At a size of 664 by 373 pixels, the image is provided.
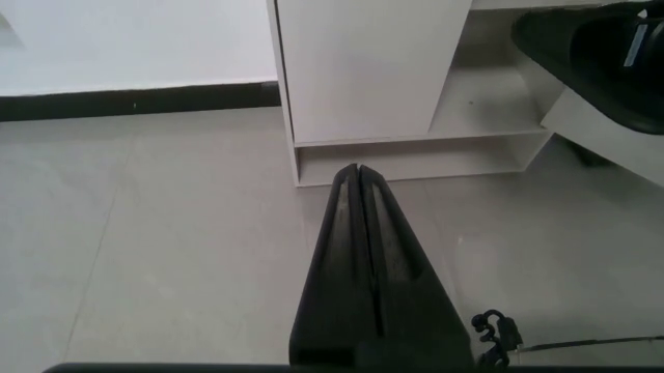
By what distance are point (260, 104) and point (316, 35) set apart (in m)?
0.402

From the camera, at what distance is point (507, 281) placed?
1.911 feet

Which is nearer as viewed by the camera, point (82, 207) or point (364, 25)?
point (364, 25)

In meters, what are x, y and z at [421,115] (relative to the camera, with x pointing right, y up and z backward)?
(0.152, 0.124, -0.550)

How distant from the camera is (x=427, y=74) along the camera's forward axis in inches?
19.07

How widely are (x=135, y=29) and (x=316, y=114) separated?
413 mm

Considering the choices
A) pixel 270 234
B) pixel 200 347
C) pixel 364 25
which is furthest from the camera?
pixel 270 234

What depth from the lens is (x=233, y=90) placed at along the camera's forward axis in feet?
2.496

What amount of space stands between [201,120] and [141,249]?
32.0 centimetres

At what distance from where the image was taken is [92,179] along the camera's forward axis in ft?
2.251

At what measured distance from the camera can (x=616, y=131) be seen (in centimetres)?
52.7

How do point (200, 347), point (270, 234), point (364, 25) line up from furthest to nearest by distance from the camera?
point (270, 234), point (200, 347), point (364, 25)

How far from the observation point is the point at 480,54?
69.1 centimetres

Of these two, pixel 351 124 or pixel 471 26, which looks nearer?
pixel 351 124

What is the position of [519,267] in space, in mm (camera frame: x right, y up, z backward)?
(341, -135, -598)

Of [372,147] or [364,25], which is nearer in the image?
[364,25]

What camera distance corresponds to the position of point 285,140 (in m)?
0.754

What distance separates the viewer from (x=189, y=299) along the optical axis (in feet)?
1.822

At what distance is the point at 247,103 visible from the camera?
2.586 ft

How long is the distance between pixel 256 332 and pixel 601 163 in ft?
2.623

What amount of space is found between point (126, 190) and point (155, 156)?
0.091m

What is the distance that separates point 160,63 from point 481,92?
64.6 centimetres

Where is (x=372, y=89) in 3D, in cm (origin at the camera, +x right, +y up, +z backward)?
(6.6, 15.1, -49.8)
